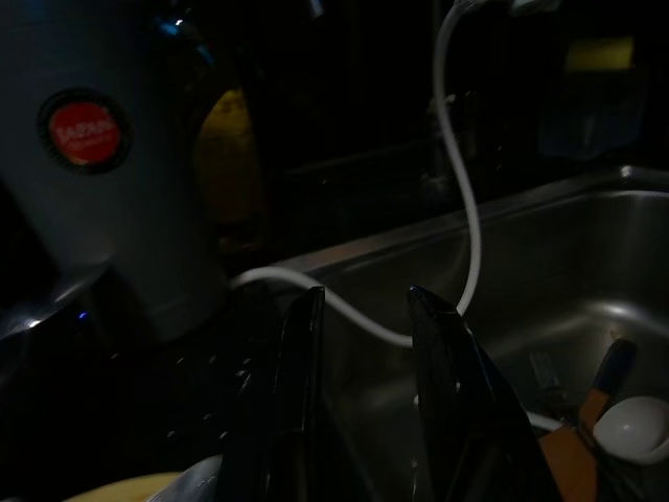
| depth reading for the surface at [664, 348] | 51.3 cm |
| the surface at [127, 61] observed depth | 25.2 cm |
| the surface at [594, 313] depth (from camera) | 56.7 cm |
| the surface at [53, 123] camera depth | 23.8 cm |
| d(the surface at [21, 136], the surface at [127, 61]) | 7.6 cm |
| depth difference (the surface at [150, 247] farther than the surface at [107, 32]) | 5.3 cm |
